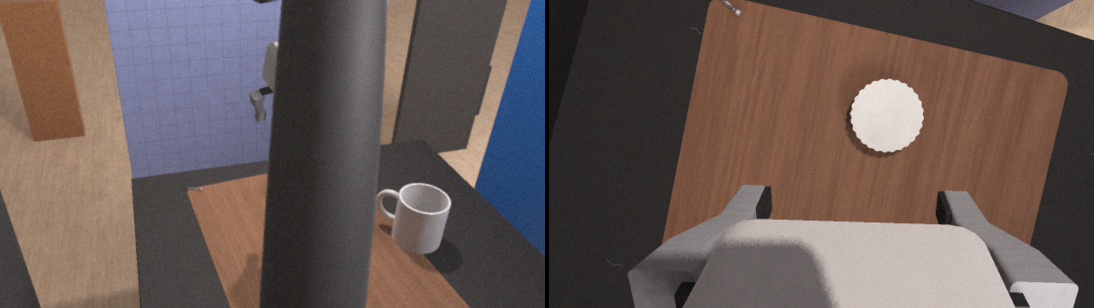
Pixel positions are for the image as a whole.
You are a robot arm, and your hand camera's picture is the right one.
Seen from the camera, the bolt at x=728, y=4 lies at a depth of 341 millimetres.
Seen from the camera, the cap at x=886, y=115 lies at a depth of 326 millimetres.
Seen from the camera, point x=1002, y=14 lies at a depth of 337 millimetres.
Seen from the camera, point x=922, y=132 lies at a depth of 347 millimetres.
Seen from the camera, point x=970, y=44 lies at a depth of 340 millimetres.
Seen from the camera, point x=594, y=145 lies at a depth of 358 millimetres.
